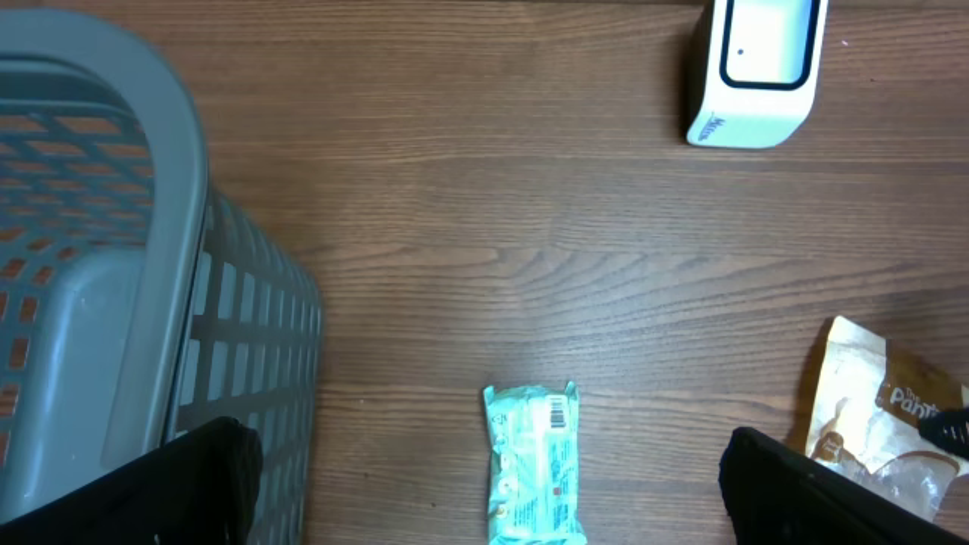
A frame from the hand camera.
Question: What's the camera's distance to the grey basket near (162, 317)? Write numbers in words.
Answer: Fifteen centimetres

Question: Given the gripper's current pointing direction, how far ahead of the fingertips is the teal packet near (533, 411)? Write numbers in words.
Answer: Twenty-four centimetres

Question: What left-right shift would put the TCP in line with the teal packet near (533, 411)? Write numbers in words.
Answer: Four centimetres to the right

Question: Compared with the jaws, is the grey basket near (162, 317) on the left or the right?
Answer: Left

